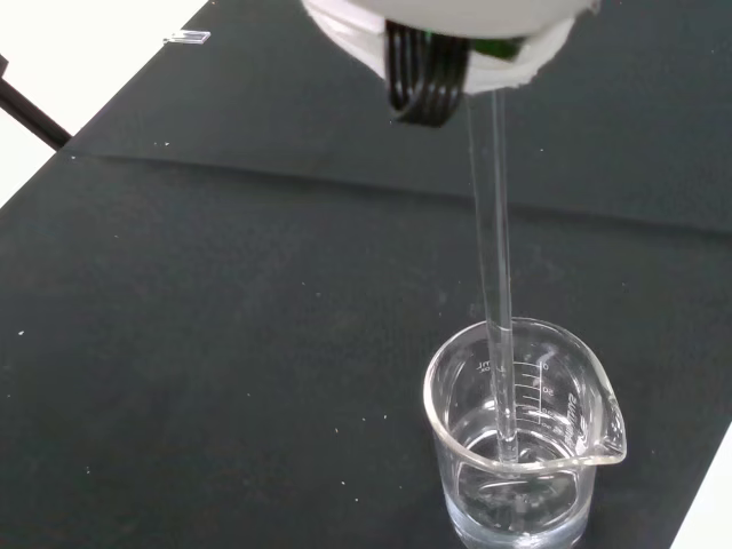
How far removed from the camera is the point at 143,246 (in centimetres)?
49.1

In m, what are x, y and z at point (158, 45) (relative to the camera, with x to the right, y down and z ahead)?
(-0.207, -0.227, 0.693)

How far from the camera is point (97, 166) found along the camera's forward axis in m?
0.566

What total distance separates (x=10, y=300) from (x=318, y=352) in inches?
8.86

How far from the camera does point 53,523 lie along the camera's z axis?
1.173 ft

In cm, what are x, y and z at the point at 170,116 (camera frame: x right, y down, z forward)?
(-17.0, -13.7, 60.1)

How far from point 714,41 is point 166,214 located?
44.1 centimetres

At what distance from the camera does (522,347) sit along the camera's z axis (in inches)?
11.30

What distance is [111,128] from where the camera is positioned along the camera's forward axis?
0.602m

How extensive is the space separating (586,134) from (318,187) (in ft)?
0.636

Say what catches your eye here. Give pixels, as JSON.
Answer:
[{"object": "beaker", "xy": [520, 435]}]

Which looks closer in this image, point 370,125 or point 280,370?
point 280,370

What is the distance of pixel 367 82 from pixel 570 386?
0.377m

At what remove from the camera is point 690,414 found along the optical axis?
1.128 feet

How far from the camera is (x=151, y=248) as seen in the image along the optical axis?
1.602 ft

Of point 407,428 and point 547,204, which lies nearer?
point 407,428

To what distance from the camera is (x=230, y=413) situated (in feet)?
1.265

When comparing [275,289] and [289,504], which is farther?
[275,289]
